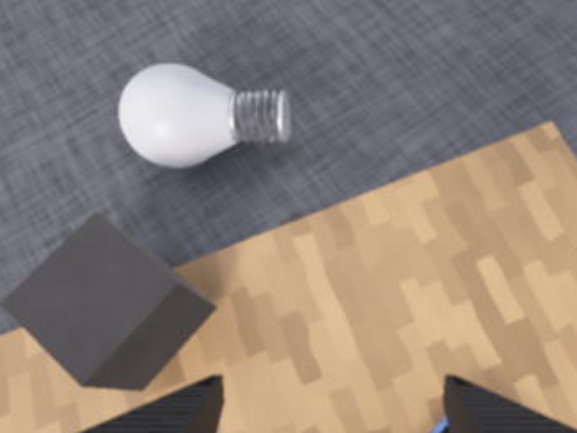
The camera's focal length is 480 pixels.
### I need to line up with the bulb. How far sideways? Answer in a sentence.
My estimate is 6.5 cm left.

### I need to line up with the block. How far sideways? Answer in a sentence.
My estimate is 8.8 cm left.

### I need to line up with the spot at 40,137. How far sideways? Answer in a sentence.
My estimate is 16.9 cm left.

